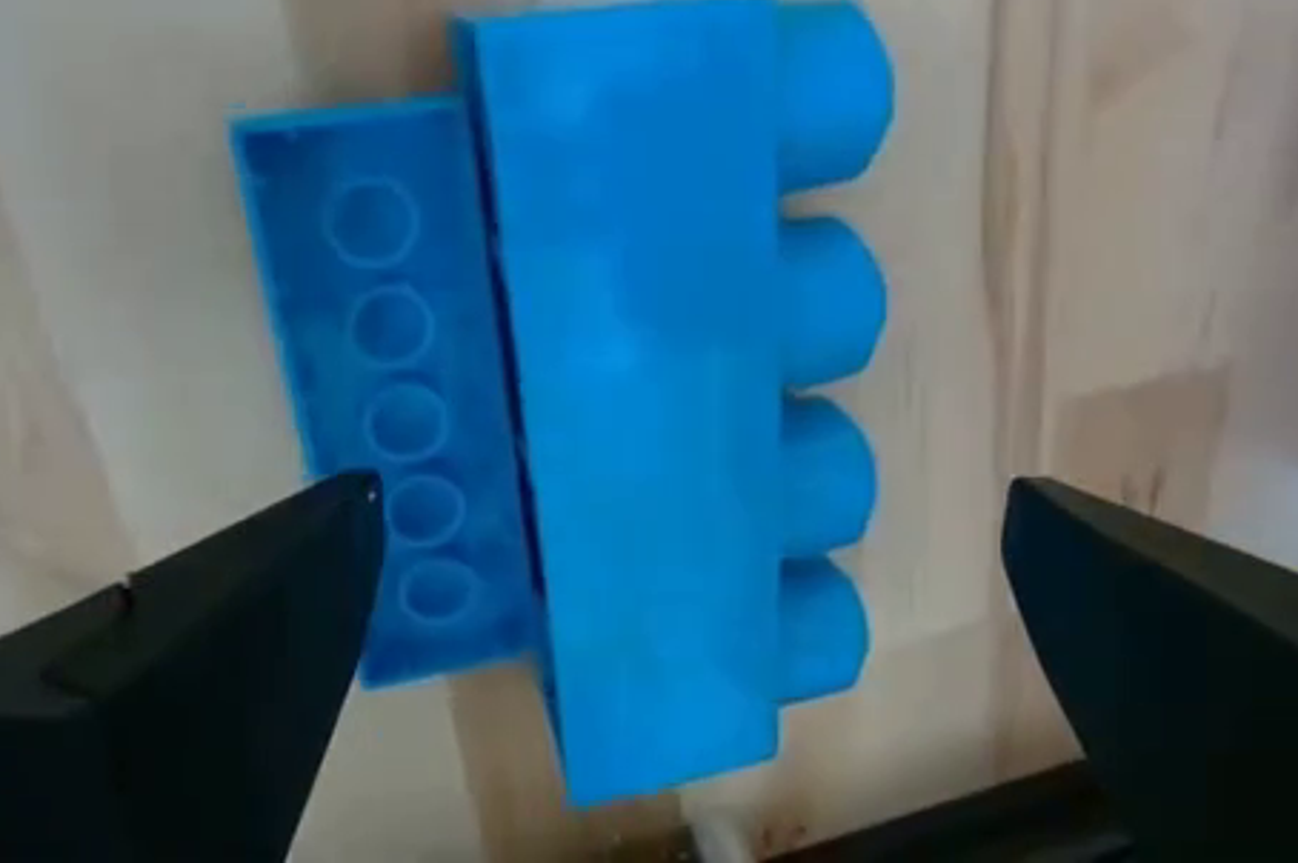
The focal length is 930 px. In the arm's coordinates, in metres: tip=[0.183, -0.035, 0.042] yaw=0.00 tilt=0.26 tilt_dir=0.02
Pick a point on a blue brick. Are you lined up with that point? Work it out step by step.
Blue brick: pixel (656, 378)
Going straight down, the gripper lands at: (645, 427)
Gap right in the image: about 0.002 m
Gap up in the image: about 0.007 m
Image right, in the arm's axes = (cos(yaw), sin(yaw)) = (cos(0.00), sin(0.00)) = (1.000, 0.000)
Image up, in the arm's axes = (-sin(yaw), cos(yaw)) = (0.000, 1.000)
Move = gap right * image right + gap up * image up = 0.002 * (1.000, 0.000) + 0.007 * (0.000, 1.000) = (0.002, 0.007) m
Target = tip + move = (0.183, -0.035) + (0.002, 0.007) = (0.185, -0.028) m
Distance to move = sqrt(0.002^2 + 0.007^2) = 0.007 m
Lined up (within 0.02 m)? 0.007 < 0.02, so yes
